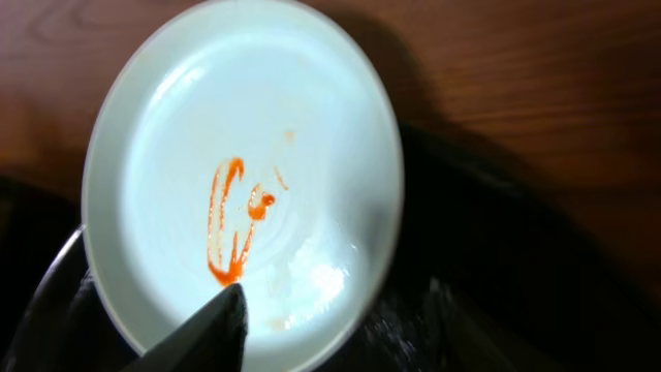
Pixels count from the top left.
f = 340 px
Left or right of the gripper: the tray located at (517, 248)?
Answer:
right
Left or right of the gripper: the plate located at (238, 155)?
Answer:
left
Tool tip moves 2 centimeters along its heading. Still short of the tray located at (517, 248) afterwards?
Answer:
yes
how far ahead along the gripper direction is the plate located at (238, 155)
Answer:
roughly 9.7 centimeters
